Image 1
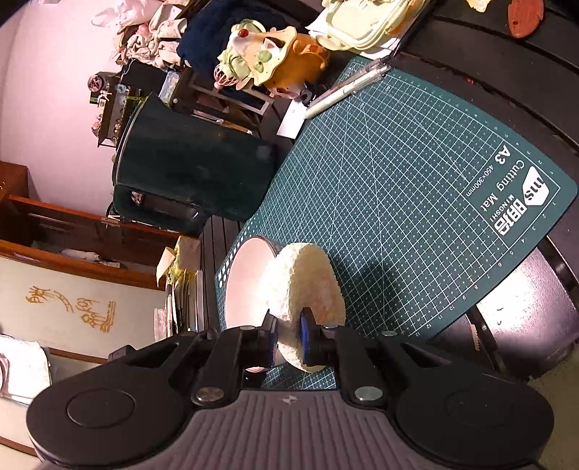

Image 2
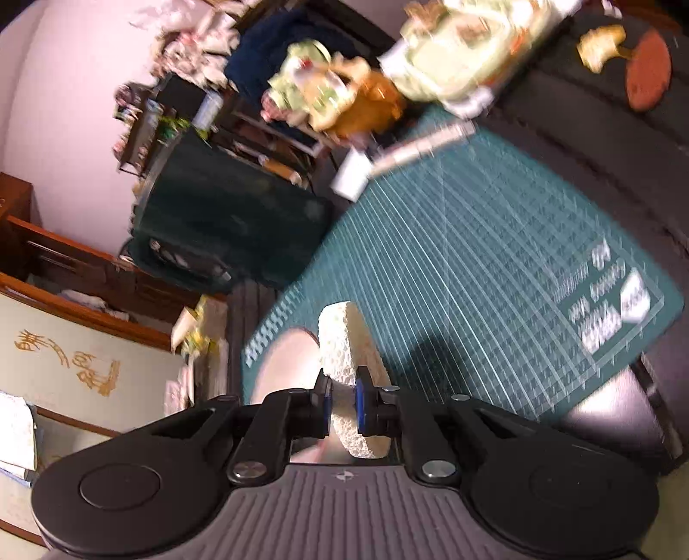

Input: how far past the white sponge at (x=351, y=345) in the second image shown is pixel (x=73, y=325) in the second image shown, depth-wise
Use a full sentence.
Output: Depth-wise, pixel (x=73, y=325) in the second image shown exceeds the white sponge at (x=351, y=345) in the second image shown by 128.6 cm.
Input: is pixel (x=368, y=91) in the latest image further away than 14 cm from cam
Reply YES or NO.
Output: YES
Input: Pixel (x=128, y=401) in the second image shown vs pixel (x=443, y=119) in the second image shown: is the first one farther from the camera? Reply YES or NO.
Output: YES
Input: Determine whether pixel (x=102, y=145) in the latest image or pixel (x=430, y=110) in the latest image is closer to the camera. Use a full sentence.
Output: Between pixel (x=102, y=145) in the latest image and pixel (x=430, y=110) in the latest image, the one more in the foreground is pixel (x=430, y=110) in the latest image.
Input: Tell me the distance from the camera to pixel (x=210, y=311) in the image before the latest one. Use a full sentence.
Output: From where the picture was taken, pixel (x=210, y=311) in the image before the latest one is about 50.4 cm away.
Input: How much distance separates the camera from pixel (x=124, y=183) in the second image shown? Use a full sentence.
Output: The camera is separated from pixel (x=124, y=183) in the second image shown by 184.2 cm.
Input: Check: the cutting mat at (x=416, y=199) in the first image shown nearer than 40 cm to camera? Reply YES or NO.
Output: YES
